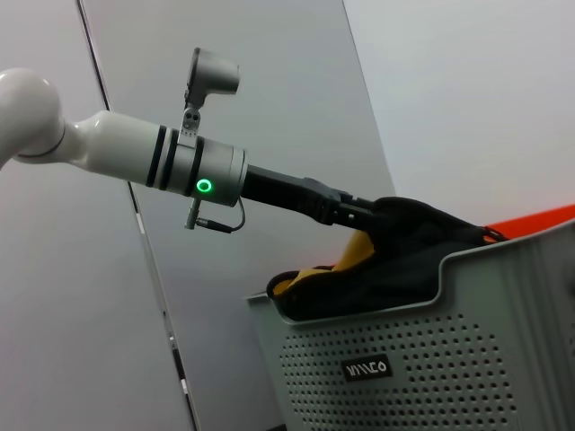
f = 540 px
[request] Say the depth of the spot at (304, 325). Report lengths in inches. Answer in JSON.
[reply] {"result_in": 22.1}
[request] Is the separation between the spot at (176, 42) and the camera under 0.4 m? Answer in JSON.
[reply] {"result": false}
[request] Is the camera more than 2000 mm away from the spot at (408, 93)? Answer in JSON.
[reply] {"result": false}
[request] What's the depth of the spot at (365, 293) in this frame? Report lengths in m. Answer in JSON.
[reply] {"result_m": 0.496}
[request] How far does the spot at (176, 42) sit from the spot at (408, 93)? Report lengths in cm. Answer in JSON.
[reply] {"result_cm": 33.2}
